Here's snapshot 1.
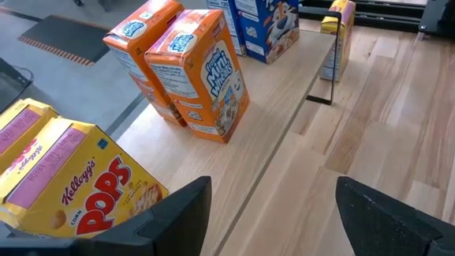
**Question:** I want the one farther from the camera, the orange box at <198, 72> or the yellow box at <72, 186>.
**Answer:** orange box

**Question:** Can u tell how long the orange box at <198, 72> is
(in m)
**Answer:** 0.13

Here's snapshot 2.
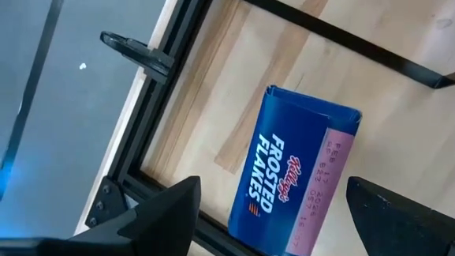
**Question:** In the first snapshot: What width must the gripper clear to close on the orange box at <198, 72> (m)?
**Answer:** 0.08

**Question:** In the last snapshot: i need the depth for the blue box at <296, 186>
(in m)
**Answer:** 0.10

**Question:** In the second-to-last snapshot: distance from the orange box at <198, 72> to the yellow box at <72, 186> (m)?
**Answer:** 0.13

